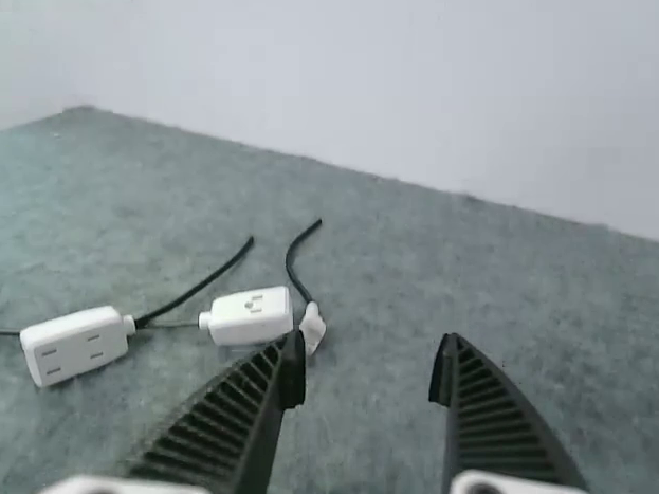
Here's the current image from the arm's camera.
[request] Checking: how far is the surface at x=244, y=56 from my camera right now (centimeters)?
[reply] about 53.3 cm
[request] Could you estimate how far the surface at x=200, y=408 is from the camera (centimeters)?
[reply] about 9.4 cm
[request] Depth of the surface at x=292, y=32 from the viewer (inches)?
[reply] about 19.2 in
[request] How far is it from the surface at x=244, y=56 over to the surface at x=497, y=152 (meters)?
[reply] about 0.294 m
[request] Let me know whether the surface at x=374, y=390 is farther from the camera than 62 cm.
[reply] no
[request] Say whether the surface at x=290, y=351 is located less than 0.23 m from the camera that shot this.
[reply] yes
